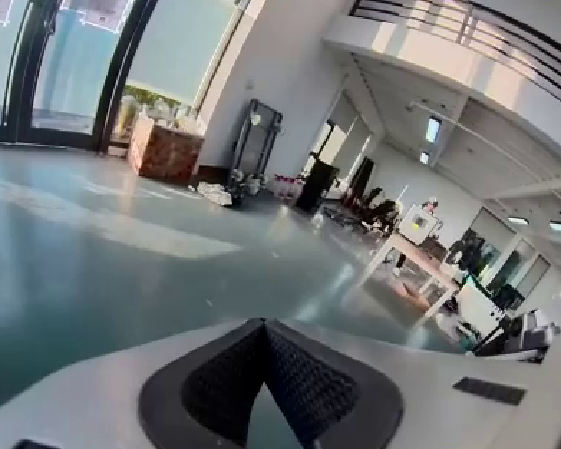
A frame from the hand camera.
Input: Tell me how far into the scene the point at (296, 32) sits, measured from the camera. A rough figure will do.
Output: About 204 centimeters.
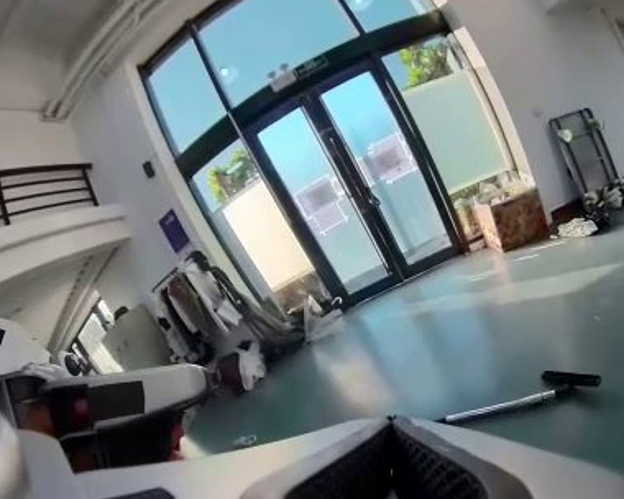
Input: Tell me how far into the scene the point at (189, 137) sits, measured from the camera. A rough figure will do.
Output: About 299 centimeters.
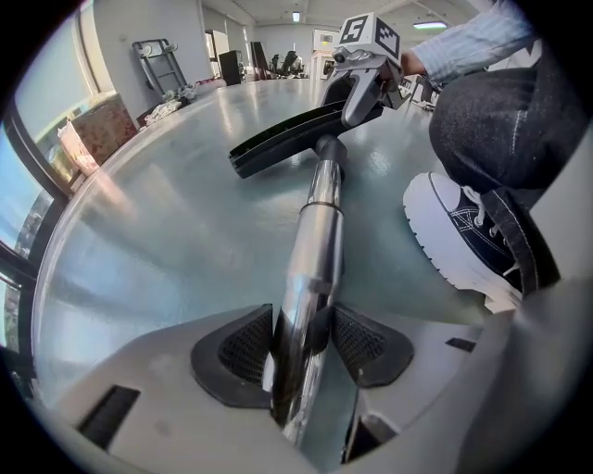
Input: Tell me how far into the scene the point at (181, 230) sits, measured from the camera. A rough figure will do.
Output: About 14 centimeters.
